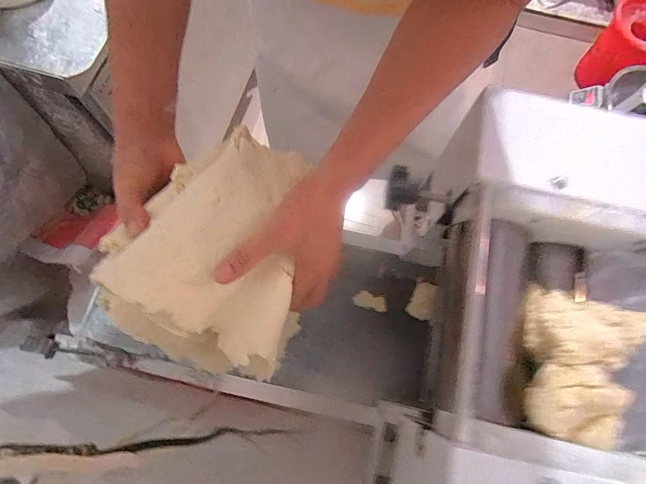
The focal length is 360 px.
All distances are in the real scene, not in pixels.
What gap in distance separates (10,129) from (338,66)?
63.5cm

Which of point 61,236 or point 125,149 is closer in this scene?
point 125,149

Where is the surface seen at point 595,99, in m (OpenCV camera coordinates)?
(1.075, -0.565, 1.421)

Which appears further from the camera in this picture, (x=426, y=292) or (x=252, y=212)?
(x=426, y=292)

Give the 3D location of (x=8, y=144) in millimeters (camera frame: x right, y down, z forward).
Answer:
(-604, -187, 690)

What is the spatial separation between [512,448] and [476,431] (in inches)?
1.42

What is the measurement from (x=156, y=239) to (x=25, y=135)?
2.138 feet

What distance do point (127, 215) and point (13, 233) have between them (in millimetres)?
648

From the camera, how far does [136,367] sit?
664 mm

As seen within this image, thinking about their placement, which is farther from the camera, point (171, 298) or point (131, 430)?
point (131, 430)

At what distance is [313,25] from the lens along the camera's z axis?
0.510m

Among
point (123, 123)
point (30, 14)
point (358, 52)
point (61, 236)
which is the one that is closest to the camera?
point (123, 123)

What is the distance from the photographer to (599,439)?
32.7 centimetres

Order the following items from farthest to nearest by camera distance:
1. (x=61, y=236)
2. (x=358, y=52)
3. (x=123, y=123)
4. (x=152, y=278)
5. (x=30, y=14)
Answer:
(x=61, y=236), (x=30, y=14), (x=358, y=52), (x=123, y=123), (x=152, y=278)

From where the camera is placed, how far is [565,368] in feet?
1.119

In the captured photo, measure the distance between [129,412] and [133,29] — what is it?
2.036ft

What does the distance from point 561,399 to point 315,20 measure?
21.16 inches

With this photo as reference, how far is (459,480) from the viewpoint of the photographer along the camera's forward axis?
0.998ft

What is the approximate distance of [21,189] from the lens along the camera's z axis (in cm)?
77.7

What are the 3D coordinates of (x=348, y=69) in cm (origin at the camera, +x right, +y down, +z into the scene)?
(4.0, -27.2, 56.9)

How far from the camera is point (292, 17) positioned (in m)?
0.505

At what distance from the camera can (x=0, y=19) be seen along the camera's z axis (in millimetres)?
612

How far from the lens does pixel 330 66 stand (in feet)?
1.882
